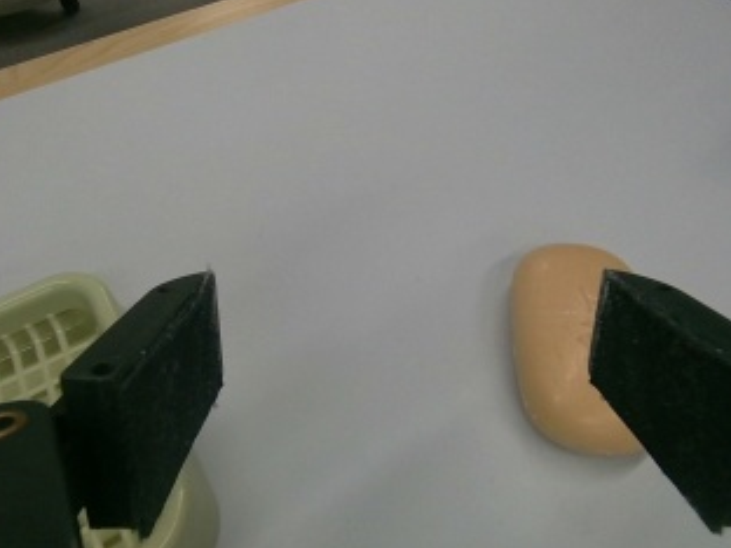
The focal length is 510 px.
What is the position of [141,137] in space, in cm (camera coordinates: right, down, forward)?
(-13.2, -8.1, 29.5)

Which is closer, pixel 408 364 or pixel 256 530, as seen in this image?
pixel 256 530

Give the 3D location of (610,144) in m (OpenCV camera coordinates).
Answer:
(0.140, -0.074, 0.292)

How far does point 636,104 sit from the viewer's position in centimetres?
31.3

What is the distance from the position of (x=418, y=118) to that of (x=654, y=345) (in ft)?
0.810

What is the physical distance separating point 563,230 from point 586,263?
42 mm

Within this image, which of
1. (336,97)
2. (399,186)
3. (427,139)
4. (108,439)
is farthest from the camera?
(336,97)

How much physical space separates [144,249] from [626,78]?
0.311m

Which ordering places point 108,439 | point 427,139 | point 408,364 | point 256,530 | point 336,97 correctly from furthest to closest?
point 336,97, point 427,139, point 408,364, point 256,530, point 108,439

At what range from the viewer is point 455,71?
33.2 cm

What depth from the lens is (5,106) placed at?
1.018 feet

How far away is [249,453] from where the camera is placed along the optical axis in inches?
7.50

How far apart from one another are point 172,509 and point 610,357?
0.421 feet

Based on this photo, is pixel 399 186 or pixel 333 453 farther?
pixel 399 186

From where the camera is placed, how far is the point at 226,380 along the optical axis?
20.7 cm

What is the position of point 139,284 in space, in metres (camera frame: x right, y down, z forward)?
(-0.106, 0.005, 0.235)

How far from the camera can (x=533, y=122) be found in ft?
0.993

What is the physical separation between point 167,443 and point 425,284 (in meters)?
0.172

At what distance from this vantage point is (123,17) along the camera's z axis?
60.65 inches

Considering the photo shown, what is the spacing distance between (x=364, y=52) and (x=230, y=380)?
24.4cm

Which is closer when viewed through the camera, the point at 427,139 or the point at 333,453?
the point at 333,453

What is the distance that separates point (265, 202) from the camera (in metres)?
0.264

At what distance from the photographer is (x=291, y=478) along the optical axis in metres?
0.185
